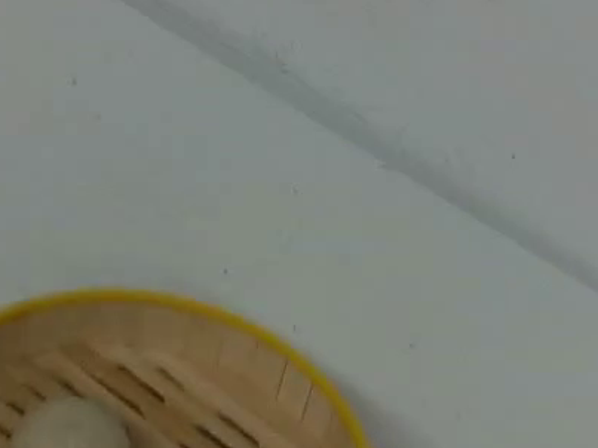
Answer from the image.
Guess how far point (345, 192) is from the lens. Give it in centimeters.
About 86.6 centimeters
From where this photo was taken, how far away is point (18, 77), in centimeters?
About 88.2 centimeters
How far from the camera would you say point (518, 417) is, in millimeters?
About 748 millimeters
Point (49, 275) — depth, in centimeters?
About 75.6 centimeters
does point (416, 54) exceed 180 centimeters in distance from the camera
No
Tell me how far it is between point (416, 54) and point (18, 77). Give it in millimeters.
About 256 millimeters
